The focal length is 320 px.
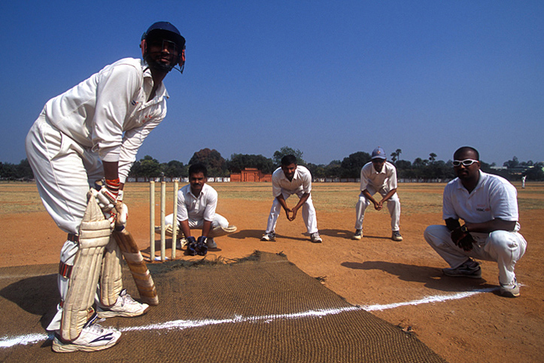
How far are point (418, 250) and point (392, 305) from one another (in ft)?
9.22

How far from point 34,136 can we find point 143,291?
1.44m

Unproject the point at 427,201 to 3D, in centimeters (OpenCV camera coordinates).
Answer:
(769, 98, 1564)

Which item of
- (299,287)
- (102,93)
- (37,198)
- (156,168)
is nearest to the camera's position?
(102,93)

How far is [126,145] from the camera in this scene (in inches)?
105

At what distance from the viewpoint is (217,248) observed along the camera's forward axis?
539cm

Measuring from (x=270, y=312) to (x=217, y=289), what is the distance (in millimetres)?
719

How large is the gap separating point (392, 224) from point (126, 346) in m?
5.52

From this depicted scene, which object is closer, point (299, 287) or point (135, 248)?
point (135, 248)

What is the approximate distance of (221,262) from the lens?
4.20 metres

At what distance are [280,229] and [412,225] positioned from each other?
11.2ft

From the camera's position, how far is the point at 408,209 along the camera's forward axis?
38.0 feet

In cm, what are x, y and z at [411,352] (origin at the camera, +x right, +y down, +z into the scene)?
(90, 111, 206)

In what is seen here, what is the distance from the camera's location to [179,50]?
2541mm

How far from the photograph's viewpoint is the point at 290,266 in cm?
403

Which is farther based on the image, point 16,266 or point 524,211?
point 524,211

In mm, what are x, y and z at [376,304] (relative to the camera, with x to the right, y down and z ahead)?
(971, 1142, 2941)

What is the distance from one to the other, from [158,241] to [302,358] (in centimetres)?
458

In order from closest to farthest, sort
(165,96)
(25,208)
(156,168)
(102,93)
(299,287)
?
(102,93) < (165,96) < (299,287) < (25,208) < (156,168)

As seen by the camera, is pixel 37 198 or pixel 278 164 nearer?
pixel 37 198

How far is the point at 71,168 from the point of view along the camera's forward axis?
2.23 m

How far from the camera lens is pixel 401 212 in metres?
10.7

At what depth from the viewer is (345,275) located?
3916 millimetres
